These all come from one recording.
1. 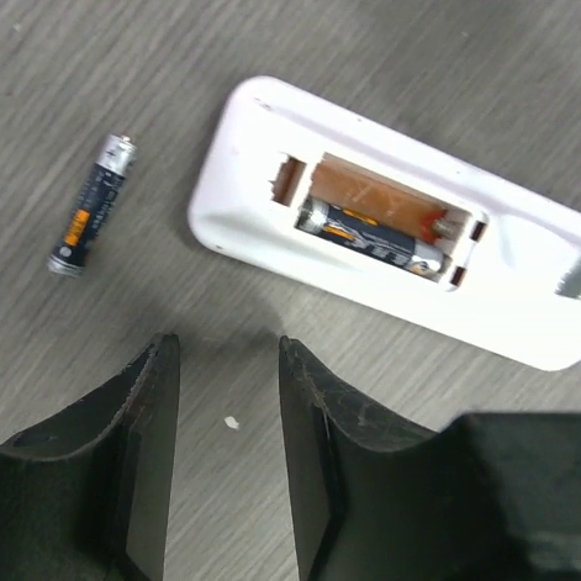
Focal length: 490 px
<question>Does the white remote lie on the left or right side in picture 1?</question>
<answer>right</answer>
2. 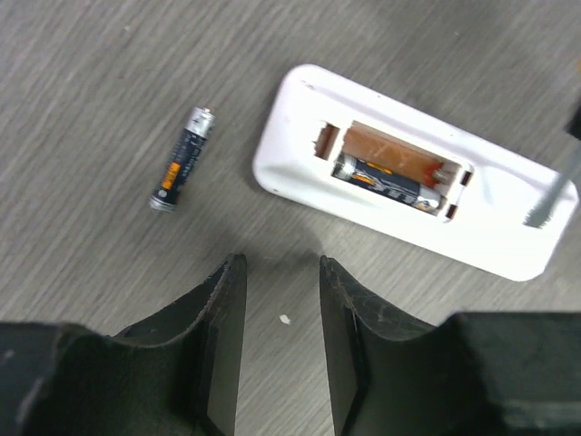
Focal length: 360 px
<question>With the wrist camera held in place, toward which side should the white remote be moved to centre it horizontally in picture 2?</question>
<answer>left</answer>
